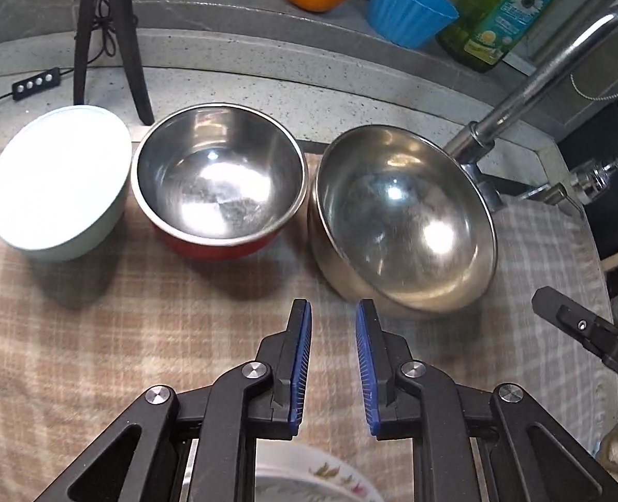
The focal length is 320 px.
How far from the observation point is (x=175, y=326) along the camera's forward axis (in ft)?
0.64

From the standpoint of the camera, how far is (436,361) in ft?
0.79

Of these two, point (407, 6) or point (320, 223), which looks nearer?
point (320, 223)

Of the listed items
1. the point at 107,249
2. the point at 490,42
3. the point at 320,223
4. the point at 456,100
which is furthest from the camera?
the point at 456,100

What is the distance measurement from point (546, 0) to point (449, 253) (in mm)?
357

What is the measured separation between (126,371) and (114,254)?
81 millimetres

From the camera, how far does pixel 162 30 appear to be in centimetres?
25.8

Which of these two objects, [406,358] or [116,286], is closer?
[406,358]

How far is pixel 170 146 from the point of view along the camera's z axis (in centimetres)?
19.5

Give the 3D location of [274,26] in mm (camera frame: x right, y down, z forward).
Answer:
(-42, -242, 282)

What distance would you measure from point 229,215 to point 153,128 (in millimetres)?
84

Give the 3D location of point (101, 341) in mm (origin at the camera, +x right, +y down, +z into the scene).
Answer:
(-138, 62, 173)

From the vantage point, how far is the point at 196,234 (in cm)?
21.6

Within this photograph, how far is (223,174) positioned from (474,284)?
7.84 inches

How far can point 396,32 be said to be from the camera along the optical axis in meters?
0.29

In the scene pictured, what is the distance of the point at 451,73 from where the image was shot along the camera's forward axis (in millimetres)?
348

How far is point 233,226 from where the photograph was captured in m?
0.23

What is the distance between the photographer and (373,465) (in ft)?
0.65

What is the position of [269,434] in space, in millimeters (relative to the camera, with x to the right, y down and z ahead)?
(-11, 47, 71)

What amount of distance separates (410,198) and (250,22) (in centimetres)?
25.2

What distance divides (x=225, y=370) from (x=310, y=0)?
349 mm

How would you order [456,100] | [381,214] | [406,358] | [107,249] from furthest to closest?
1. [456,100]
2. [381,214]
3. [107,249]
4. [406,358]

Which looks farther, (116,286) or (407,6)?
(407,6)
